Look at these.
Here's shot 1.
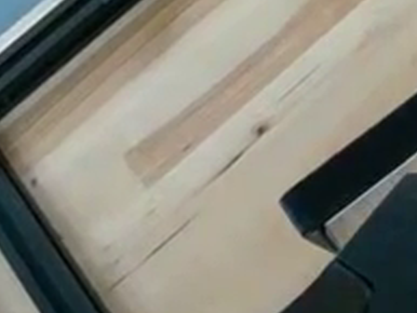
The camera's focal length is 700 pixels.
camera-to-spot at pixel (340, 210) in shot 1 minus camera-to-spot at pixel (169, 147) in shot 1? -220 mm
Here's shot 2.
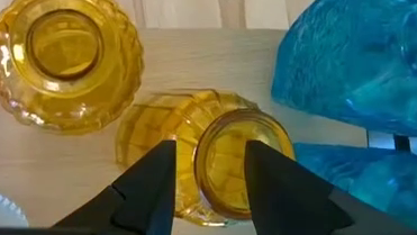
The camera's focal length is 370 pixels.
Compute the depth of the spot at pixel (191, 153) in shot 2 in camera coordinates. 114 mm
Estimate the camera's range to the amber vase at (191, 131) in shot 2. 118 mm
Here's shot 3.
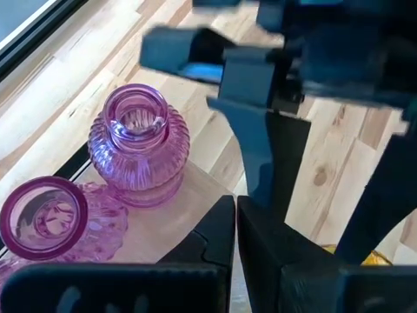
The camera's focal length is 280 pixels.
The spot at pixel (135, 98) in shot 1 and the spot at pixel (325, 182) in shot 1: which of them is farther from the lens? the spot at pixel (135, 98) in shot 1
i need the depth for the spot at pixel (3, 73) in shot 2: 117 mm
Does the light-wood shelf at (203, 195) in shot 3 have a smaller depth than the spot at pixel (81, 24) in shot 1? yes
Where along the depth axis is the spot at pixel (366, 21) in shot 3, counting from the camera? 86 mm
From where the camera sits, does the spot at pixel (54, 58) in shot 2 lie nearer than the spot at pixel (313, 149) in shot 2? yes
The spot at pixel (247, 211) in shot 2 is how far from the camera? 118 mm
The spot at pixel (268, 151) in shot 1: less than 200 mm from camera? no
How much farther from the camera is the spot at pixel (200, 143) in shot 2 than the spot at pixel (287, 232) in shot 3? 38 mm
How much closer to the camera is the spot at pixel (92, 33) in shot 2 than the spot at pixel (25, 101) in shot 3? 279 mm
